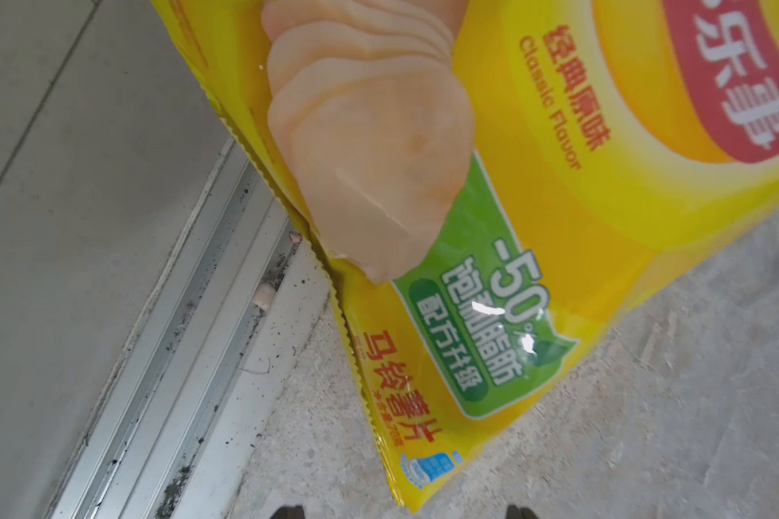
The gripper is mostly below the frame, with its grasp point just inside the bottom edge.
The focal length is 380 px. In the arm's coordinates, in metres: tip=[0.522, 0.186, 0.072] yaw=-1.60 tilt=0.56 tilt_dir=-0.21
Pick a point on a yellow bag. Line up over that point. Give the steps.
Yellow bag: at (692, 83)
Where the gripper would land: (398, 471)
Offset right in the image ≈ 0.063 m
Offset up in the image ≈ 0.096 m
Image right, in the arm's axes = (cos(yaw), sin(yaw)) = (cos(-1.60), sin(-1.60)) = (-0.029, -1.000)
Image up, in the arm's axes = (-sin(yaw), cos(yaw)) = (1.000, -0.029)
Move = offset right * image right + offset up * image up = 0.063 * (-0.029, -1.000) + 0.096 * (1.000, -0.029) = (0.094, -0.066) m
Target = tip + move = (0.522, 0.186) + (0.094, -0.066) = (0.616, 0.120) m
Length of the move = sqrt(0.094^2 + (-0.066)^2) = 0.115 m
Lined up to begin with (within 0.02 m)? 0.115 >= 0.02, so no
